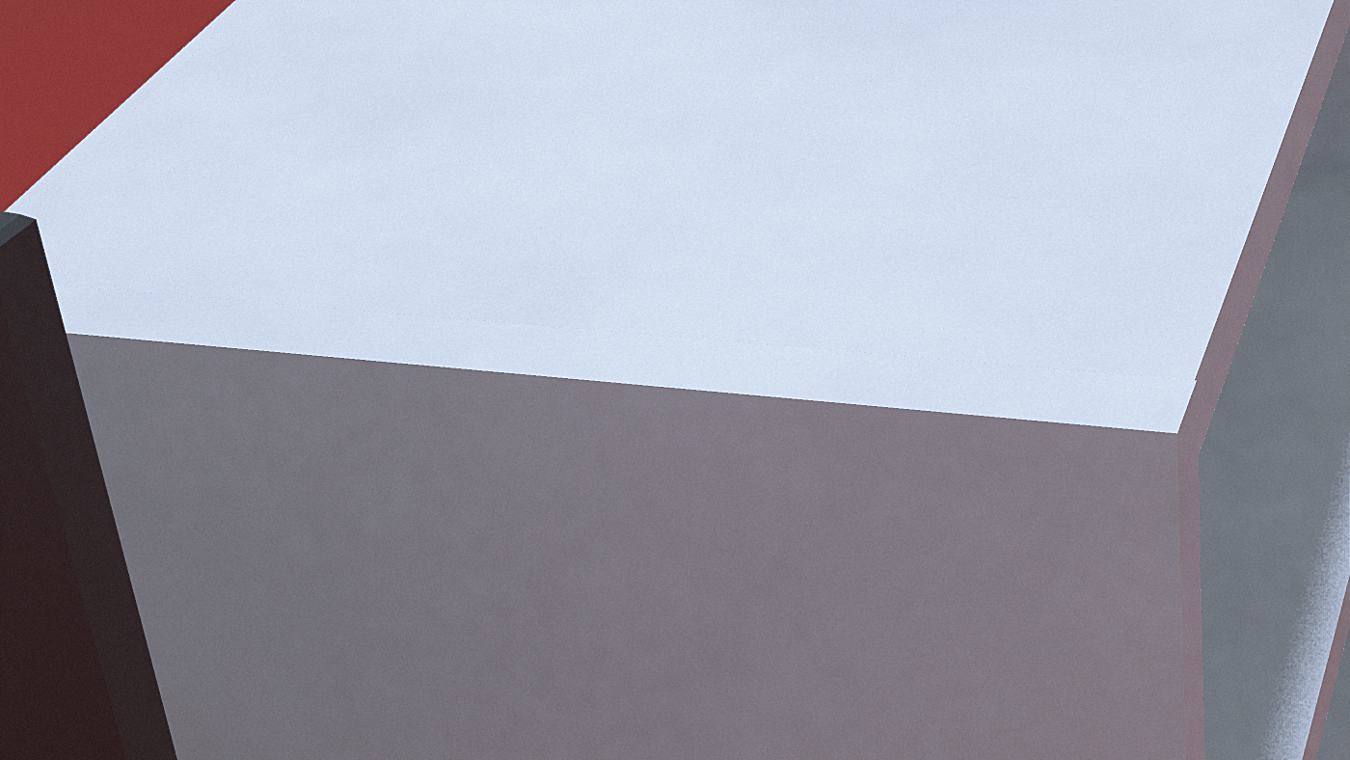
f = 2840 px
**distance camera the spot at (x=199, y=343)
Give it in cm. No need to be exact. Number only.**
49

**Say the depth of the spot at (x=994, y=511). Give it in cm. No need to be exact. Number only.**
45

**Please compute the straight-line distance between the spot at (x=199, y=343) and the spot at (x=954, y=356). Give it in cm. No need to be exact. Number only.**
13

**At what distance from the camera does the spot at (x=980, y=658) appear? Give it in cm. No need to be exact. Number only.**
47

**Tell me the distance from the viewpoint to the spot at (x=954, y=356). Give it in cm. No need to be exact. Number only.**
46

